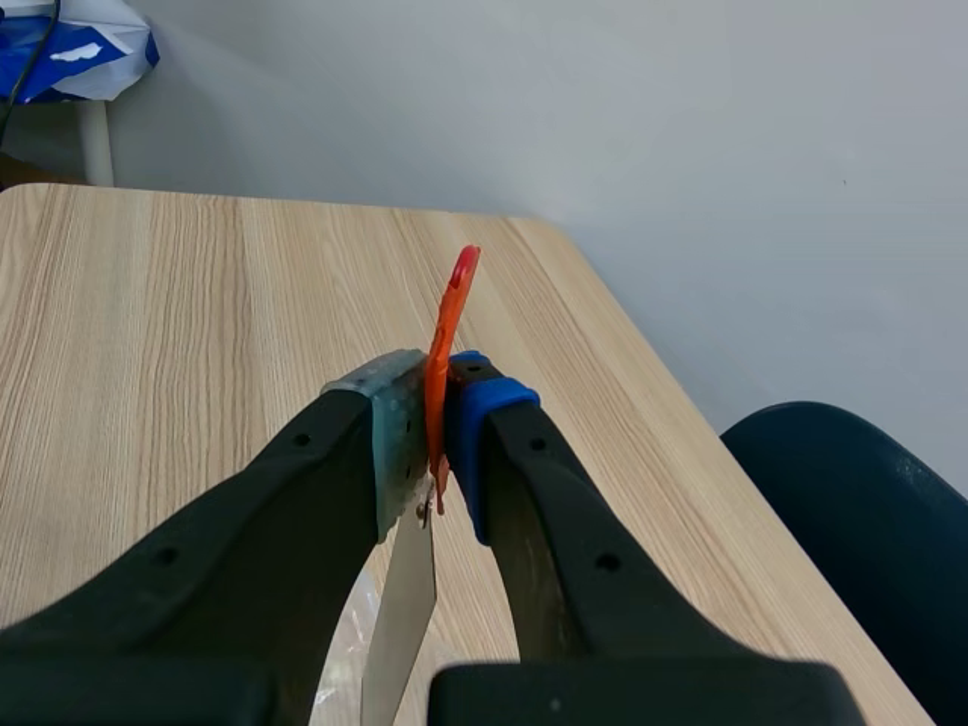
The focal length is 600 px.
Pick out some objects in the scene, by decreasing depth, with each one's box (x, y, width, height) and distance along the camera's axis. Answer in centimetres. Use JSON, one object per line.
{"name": "blue and white bag", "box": [0, 0, 159, 104], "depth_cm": 64.4}
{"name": "dark blue chair", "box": [721, 402, 247, 324], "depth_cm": 46.4}
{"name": "clear plastic bag", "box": [310, 570, 147, 156], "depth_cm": 30.1}

